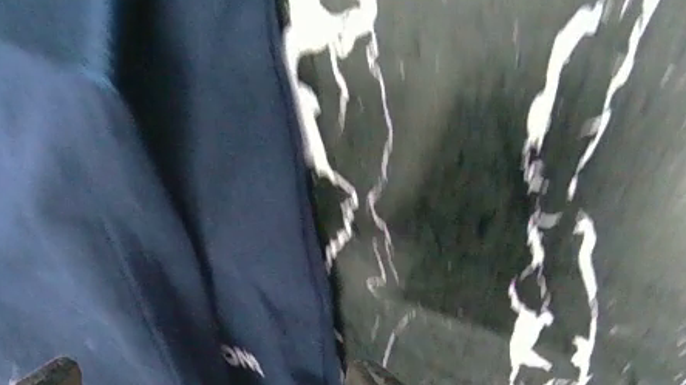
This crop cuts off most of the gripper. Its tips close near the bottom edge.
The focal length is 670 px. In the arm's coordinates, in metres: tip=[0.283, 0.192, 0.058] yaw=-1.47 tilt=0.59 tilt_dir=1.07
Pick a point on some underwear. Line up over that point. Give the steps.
Underwear: at (37, 223)
Where the gripper would land: (281, 294)
Gap right in the image ≈ -0.068 m
Gap up in the image ≈ 0.011 m
Image right, in the arm's axes = (cos(yaw), sin(yaw)) = (cos(-1.47), sin(-1.47)) = (0.101, -0.995)
Image up, in the arm's axes = (-sin(yaw), cos(yaw)) = (0.995, 0.101)
Move = gap right * image right + gap up * image up = -0.068 * (0.101, -0.995) + 0.011 * (0.995, 0.101) = (0.004, 0.069) m
New position = tip + move = (0.283, 0.192) + (0.004, 0.069) = (0.287, 0.261) m
Length of the move = sqrt(0.004^2 + 0.069^2) = 0.069 m
Lined up before moving (within 0.02 m)? 0.069 >= 0.02, so no
